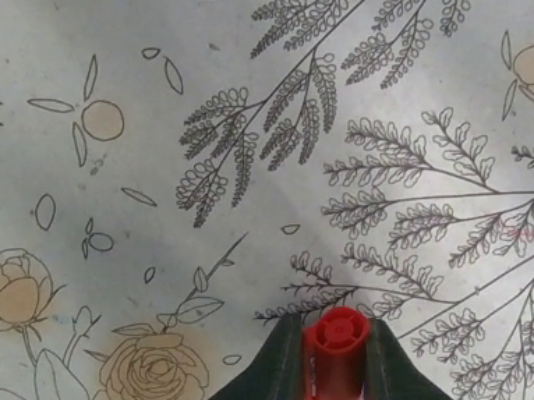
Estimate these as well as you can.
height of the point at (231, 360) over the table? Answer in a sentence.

Its height is 0.000 m.

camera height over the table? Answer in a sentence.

It's 0.141 m up.

